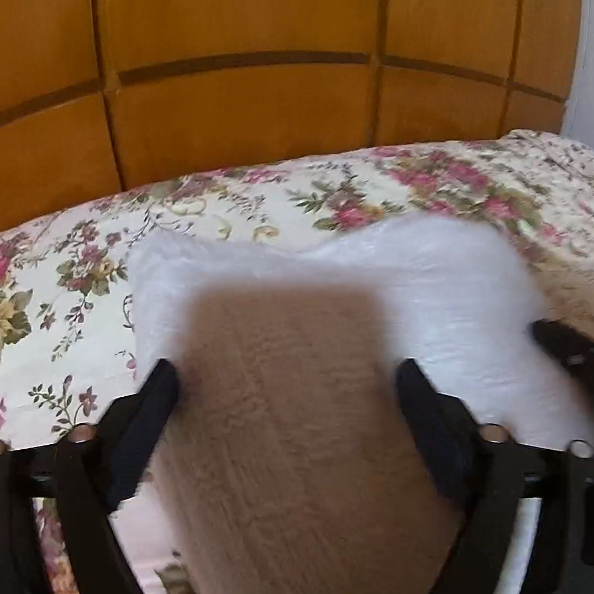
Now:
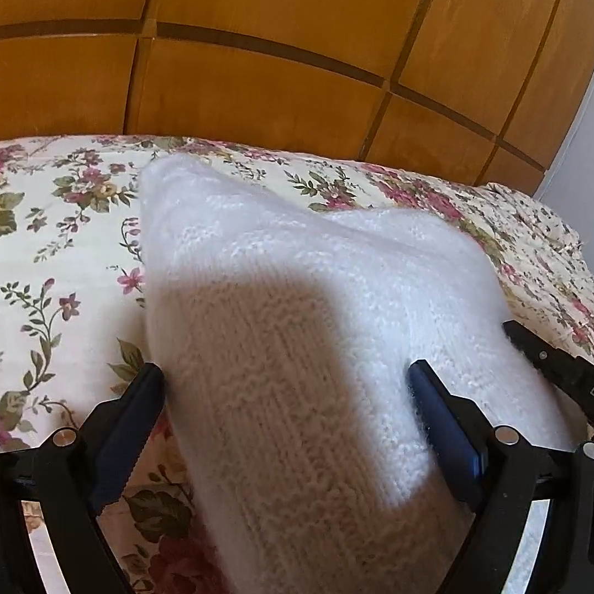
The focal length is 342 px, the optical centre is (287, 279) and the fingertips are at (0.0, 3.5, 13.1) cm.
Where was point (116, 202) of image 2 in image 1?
[114, 280]
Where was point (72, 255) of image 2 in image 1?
[83, 348]
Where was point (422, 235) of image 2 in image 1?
[423, 246]
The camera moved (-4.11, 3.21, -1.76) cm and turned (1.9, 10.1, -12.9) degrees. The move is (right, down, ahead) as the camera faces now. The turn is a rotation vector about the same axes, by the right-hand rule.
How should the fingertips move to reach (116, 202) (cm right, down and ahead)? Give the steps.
In image 1: (114, 280)
Lens distortion: large, but it mostly cancels out here
Corrected for the turn = (114, 280) rotated by (-1.9, -10.1, 12.9) degrees = (34, 242)
Shift in x = 34 - 116 = -82 px
Pixels from centre = 34 - 287 = -253 px
Depth = (focal length * move right - pixels from centre * move ahead) / shift = (342 * (-4.11) - (-253) * (-1.76)) / (-82) = (-1405.62 - 445.28) / (-82) = -1850.9 / (-82) = 22.6 cm
Right of the camera: about -12.6 cm
Down from the camera: about -5.7 cm
Offset = (right, down, depth) - fingertips = (-12.6, -5.7, 22.6) - (0.0, 3.5, 13.1) = (-12.6, -9.2, 9.5) cm
Is that point where the fingertips would close? no
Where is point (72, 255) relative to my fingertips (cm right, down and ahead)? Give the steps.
In image 1: (83, 348)
Lens distortion: too large to triangulate
Estimated depth: about 18.8 cm
Right of the camera: about -13.8 cm
Down from the camera: about -1.5 cm
Offset = (right, down, depth) - fingertips = (-13.8, -1.5, 18.8) - (0.0, 3.5, 13.1) = (-13.8, -5.0, 5.7) cm
Is that point where the fingertips would close? no
